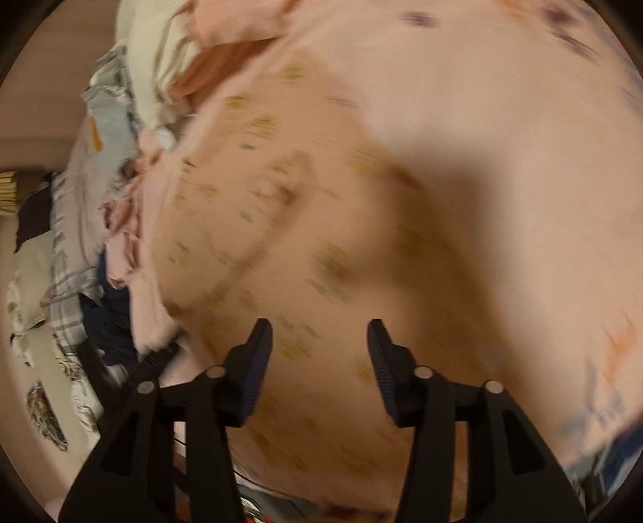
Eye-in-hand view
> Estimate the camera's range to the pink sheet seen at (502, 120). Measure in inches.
I'd say 5.4 inches.
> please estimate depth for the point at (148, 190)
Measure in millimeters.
Estimated at 409 millimeters.
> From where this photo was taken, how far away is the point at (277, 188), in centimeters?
It's about 25.1 centimeters away.
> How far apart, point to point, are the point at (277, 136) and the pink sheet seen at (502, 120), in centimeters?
My estimate is 22.3 centimeters.
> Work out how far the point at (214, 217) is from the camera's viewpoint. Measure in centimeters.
30.8 centimeters.
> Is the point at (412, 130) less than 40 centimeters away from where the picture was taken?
Yes.
